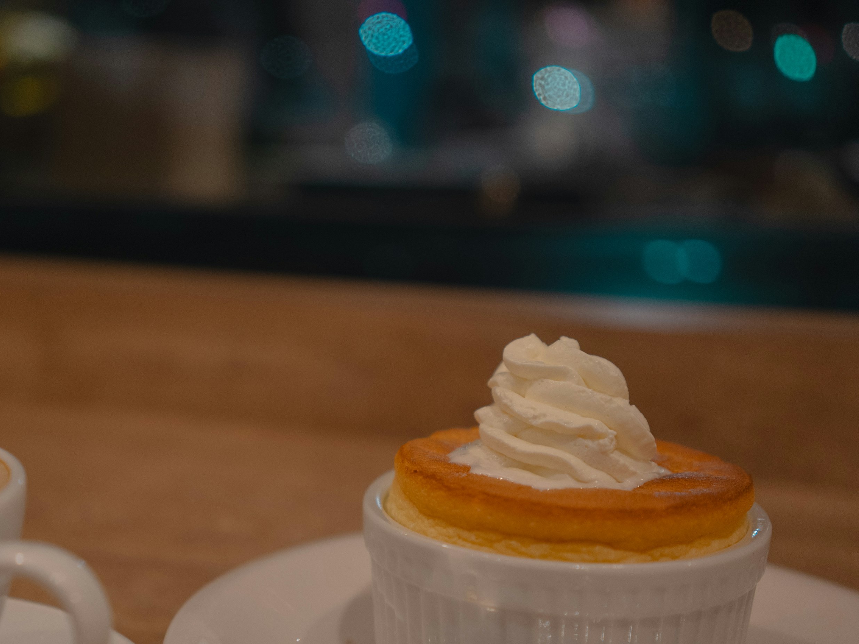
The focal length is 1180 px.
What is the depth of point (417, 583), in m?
0.287
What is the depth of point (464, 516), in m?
0.281
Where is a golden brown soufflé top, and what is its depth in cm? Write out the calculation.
Location: (567, 483)
Endpoints: (396, 456), (752, 497)
Apparent size = sqrt((752 - 396)^2 + (497 - 456)^2) = 358 px
Actual size: about 8.7 cm
Depth = focal length * actual size / apparent size = 1180 * 8.7 / 358 = 28.7 cm
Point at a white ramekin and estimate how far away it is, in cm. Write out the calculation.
Location: (556, 628)
Endpoints: (379, 620), (740, 636)
Apparent size = sqrt((740 - 379)^2 + (636 - 620)^2) = 361 px
Actual size: about 8.5 cm
Depth = focal length * actual size / apparent size = 1180 * 8.5 / 361 = 27.8 cm
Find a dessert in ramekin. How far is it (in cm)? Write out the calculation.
Location: (559, 560)
Endpoints: (367, 539), (760, 576)
Apparent size = sqrt((760 - 367)^2 + (576 - 539)^2) = 395 px
Actual size: about 9.4 cm
Depth = focal length * actual size / apparent size = 1180 * 9.4 / 395 = 28.1 cm
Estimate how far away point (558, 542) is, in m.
0.274
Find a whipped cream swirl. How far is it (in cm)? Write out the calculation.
Location: (561, 421)
Endpoints: (483, 407), (655, 450)
Apparent size = sqrt((655 - 483)^2 + (450 - 407)^2) = 177 px
Actual size: about 4.5 cm
Depth = focal length * actual size / apparent size = 1180 * 4.5 / 177 = 30.0 cm
